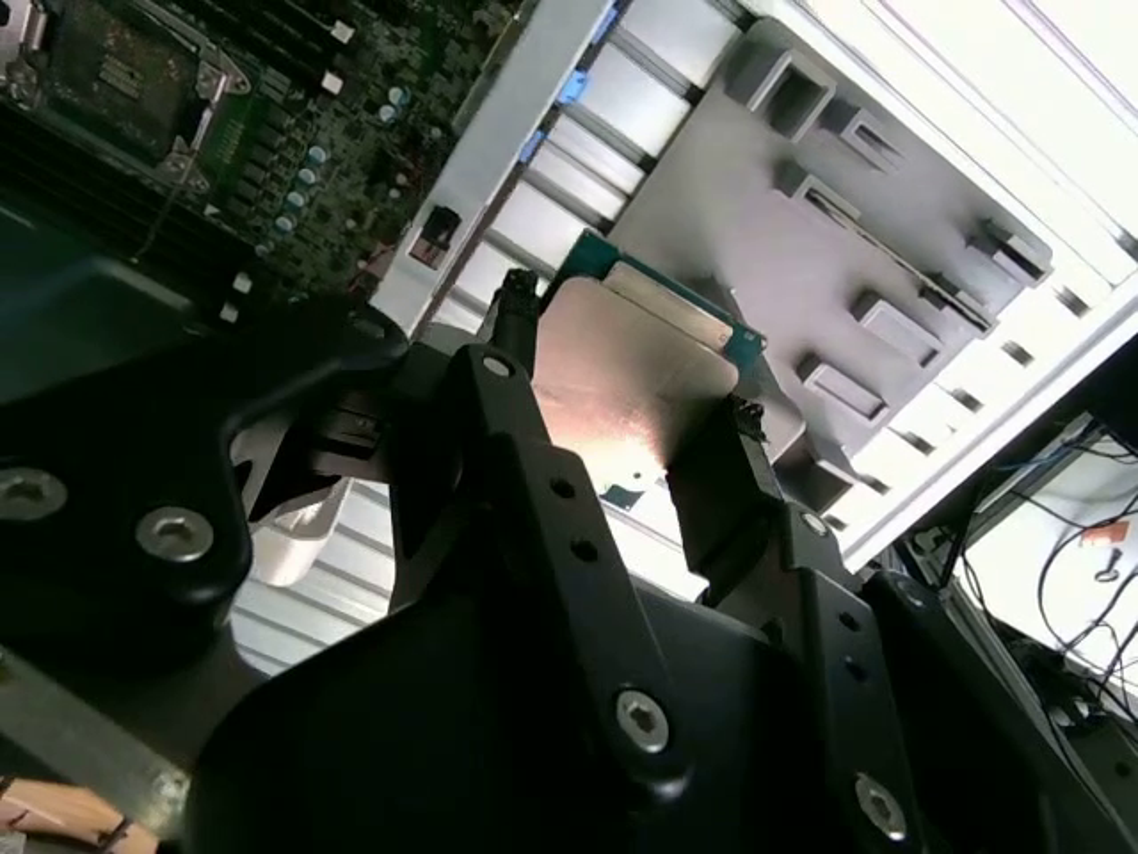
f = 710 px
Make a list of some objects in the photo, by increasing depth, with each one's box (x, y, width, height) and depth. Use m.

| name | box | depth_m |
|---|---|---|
| gray metal bracket panel | [372, 0, 238, 331] | 0.190 |
| green motherboard | [0, 0, 532, 301] | 0.342 |
| black cable | [934, 470, 62, 122] | 1.226 |

